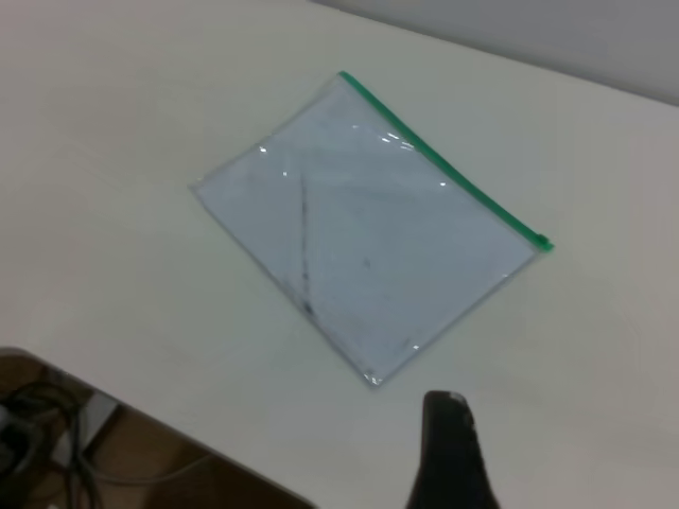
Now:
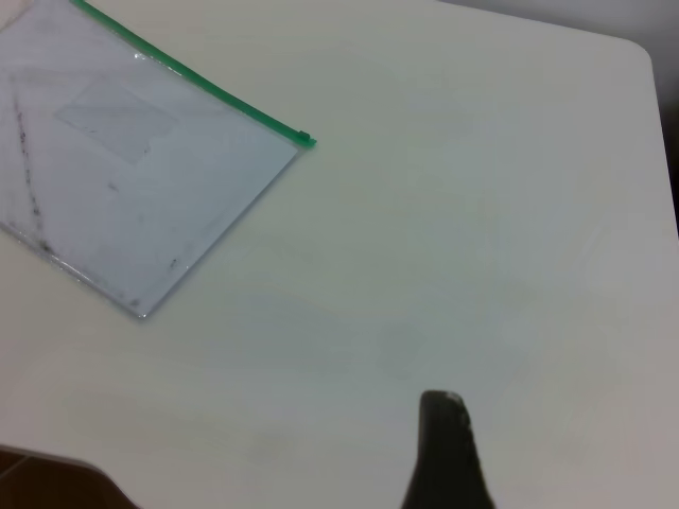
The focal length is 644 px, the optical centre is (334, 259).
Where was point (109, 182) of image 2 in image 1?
[365, 259]
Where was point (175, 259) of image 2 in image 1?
[409, 338]
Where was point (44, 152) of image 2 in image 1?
[317, 224]
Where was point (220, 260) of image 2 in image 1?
[447, 347]
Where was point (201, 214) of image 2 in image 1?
[436, 301]
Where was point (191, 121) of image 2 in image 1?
[441, 212]
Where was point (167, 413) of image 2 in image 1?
[383, 476]
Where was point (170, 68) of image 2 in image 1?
[430, 160]
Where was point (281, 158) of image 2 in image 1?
[516, 258]
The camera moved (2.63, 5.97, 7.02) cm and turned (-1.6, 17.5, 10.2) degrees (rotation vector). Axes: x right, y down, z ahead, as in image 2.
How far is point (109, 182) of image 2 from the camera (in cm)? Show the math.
In image 1: (365, 259)
Lens distortion: small
Corrected for the turn = (365, 259) rotated by (1.6, -17.5, -10.2) degrees = (163, 253)
Shift in y = 253 - 182 = 71 px
Pixels from centre = 253 - 259 = -6 px
Depth = (focal length * move down - pixels from centre * move ahead) / shift = (644 * 5.97 - (-6) * 7.02) / 71 = (3844.68 - (-42.12)) / 71 = 3886.8 / 71 = 54.7 cm
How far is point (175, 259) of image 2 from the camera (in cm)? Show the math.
In image 1: (409, 338)
Lens distortion: small
Corrected for the turn = (409, 338) rotated by (1.6, -17.5, -10.2) degrees = (223, 323)
Shift in y = 323 - 259 = 64 px
Pixels from centre = 323 - 259 = 64 px
Depth = (focal length * move down - pixels from centre * move ahead) / shift = (644 * 5.97 - 64 * 7.02) / 64 = (3844.68 - 449.28) / 64 = 3395.4 / 64 = 53.1 cm
